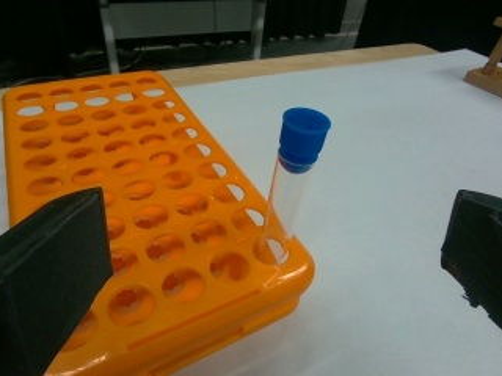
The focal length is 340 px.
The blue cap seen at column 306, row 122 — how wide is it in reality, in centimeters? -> 1.4 centimeters
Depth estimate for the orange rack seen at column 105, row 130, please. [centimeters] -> 23.9 centimeters
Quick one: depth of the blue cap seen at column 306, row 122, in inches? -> 4.6 inches
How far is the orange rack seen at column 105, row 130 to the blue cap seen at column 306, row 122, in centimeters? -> 17.1 centimeters
